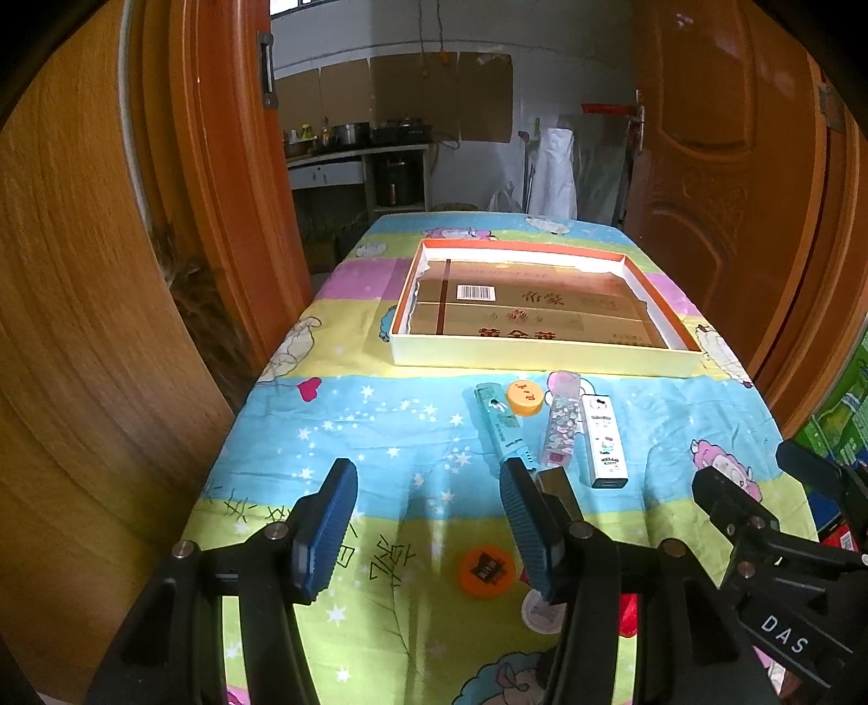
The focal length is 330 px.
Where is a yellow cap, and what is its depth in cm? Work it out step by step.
Position in the image: (525, 397)
Edges: (506, 398), (544, 398)
Apparent size = 544 - 506 = 38 px
Real size ~ 3.0 cm
Depth = focal length * real size / apparent size = 330 * 3.0 / 38 = 26.1 cm
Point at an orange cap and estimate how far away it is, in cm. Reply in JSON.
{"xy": [486, 574], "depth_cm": 15.3}
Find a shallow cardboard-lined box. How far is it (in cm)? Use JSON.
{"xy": [643, 319], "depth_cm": 32.9}
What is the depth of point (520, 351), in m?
0.265
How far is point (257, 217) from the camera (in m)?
0.264
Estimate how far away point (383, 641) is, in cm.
13.5
